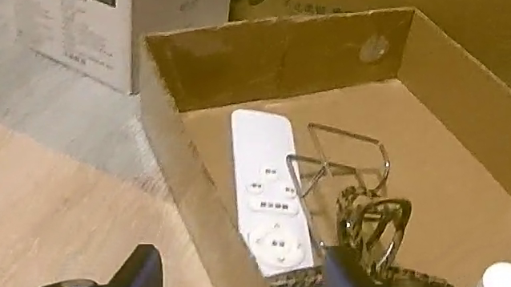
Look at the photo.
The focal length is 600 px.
Q1. Which way could the long white remote slide in the image and risk hitting the patterned clip, left or right?
A1. right

Q2. To shrink the gap between the patterned clip and the long white remote, which way in the picture should the patterned clip be slid, right or left?
A2. left

